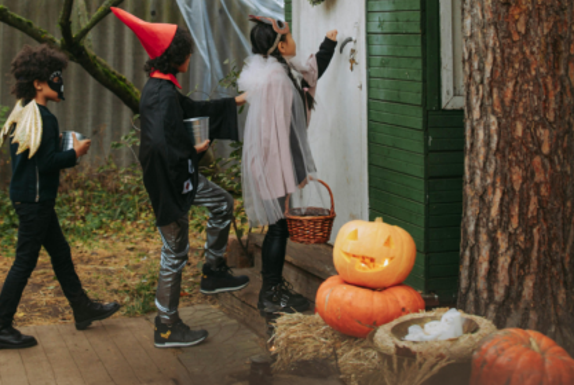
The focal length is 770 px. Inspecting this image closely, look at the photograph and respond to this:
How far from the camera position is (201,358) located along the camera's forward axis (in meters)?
4.59

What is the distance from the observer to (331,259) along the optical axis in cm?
531

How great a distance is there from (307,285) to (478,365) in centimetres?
206

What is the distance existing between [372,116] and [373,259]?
52.9 inches

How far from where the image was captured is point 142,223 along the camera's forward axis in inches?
336

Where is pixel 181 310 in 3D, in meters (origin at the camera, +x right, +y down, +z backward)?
(-0.78, 0.86, -5.65)

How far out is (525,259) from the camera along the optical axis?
149 inches

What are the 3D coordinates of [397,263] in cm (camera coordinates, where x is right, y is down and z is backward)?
(58, 37, -409)

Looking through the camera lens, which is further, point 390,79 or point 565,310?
point 390,79

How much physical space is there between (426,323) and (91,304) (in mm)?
2449

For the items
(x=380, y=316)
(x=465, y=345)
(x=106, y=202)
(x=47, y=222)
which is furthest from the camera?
(x=106, y=202)

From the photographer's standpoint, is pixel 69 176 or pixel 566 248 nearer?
pixel 566 248

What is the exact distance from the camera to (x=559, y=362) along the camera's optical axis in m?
3.43

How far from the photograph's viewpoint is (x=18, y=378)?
13.9ft

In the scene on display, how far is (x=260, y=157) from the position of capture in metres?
4.81

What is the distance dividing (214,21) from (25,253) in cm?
518

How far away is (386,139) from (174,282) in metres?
1.62

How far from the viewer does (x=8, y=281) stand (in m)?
4.73

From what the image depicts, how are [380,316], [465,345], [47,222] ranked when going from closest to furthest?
[465,345] < [380,316] < [47,222]

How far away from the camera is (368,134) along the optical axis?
519 cm

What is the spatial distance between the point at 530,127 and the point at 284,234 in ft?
5.90

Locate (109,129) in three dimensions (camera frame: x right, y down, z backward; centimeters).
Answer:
(-215, -76, -921)

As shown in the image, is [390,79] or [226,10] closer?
[390,79]
